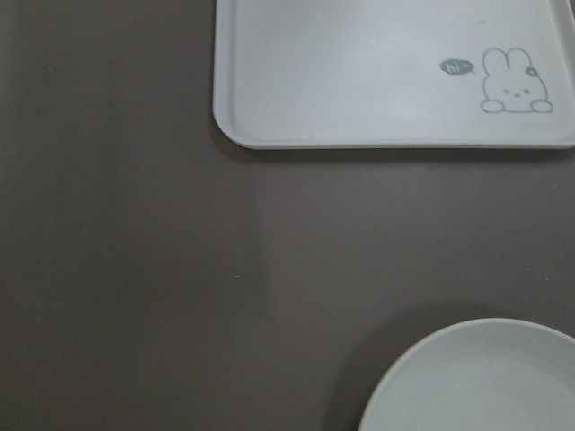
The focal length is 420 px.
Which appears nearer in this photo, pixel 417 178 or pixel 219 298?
pixel 219 298

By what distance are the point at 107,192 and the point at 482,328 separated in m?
0.282

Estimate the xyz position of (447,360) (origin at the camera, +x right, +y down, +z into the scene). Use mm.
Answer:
(105, 94, 275)

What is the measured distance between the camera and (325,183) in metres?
0.322

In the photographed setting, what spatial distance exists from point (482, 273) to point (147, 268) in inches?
9.48

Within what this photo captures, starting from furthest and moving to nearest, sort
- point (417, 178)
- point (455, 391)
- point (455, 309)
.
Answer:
point (417, 178), point (455, 309), point (455, 391)

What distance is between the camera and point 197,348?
0.931 feet

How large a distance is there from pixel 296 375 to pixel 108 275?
0.493 feet

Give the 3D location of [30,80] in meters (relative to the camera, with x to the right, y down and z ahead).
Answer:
(-0.213, -0.114, 0.345)

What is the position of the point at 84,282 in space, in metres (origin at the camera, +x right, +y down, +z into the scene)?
(-0.144, 0.046, 0.297)

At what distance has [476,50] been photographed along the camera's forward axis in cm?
35.8

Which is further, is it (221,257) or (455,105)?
(455,105)

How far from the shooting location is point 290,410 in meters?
0.272

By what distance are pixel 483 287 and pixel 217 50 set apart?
11.07 inches

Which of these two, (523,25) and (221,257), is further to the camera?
(523,25)

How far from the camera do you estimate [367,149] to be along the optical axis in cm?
33.0

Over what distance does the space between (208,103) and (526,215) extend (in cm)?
26.2

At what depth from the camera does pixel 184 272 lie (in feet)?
0.983

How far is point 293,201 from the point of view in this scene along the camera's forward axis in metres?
0.317

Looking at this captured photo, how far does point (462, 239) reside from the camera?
0.309 m

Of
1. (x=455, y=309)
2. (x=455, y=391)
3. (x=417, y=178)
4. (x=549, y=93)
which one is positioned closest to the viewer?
(x=455, y=391)

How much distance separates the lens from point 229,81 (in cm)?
34.4

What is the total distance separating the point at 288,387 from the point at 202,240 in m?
0.119
